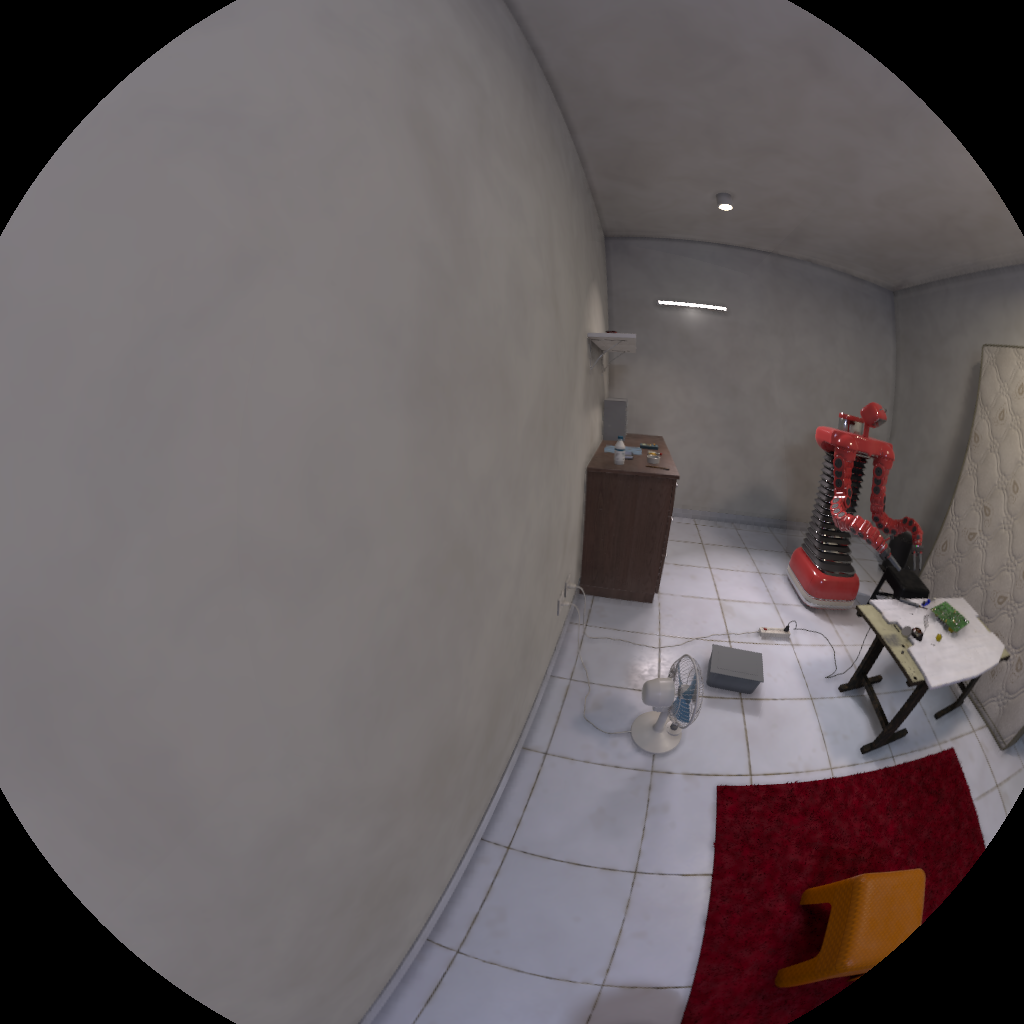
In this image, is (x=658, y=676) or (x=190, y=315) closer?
(x=190, y=315)

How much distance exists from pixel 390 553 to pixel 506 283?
1.766 ft

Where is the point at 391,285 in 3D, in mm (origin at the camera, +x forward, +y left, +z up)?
(298, 126, 236)

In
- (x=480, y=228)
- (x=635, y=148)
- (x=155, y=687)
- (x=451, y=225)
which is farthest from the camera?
(x=635, y=148)

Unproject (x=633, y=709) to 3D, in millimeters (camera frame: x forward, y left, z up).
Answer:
(1227, -500, -813)

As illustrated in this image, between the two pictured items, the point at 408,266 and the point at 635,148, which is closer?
the point at 408,266

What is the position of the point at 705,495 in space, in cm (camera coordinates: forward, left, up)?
(292.4, -180.2, 15.4)

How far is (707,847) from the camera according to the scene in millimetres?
609

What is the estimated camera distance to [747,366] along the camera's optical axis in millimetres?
2381

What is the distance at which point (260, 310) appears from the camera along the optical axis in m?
0.17

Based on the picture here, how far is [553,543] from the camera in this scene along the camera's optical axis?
1188 millimetres

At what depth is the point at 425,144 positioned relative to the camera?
26.3cm

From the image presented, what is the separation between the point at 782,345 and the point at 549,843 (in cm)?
364.5

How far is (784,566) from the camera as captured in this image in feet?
6.92

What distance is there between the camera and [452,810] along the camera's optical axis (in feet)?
1.85

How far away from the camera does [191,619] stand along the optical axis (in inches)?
6.01

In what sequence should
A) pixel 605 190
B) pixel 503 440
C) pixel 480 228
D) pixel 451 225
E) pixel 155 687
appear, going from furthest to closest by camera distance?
pixel 605 190, pixel 503 440, pixel 480 228, pixel 451 225, pixel 155 687

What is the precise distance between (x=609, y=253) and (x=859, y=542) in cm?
371.2

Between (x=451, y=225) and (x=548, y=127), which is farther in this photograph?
(x=548, y=127)

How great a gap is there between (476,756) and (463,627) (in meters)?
0.39

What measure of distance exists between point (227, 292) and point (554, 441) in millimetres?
965

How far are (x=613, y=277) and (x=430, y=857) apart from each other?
360.7cm

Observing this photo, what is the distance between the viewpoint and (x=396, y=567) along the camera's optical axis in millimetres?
378
